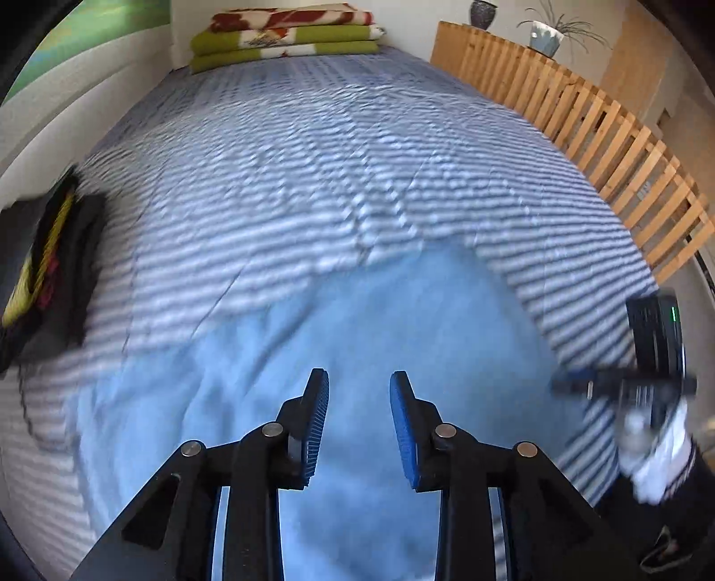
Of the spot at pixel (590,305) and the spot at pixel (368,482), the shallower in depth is the spot at pixel (368,482).
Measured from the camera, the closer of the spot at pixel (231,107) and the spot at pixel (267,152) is the spot at pixel (267,152).
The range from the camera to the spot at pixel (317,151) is 393 mm.
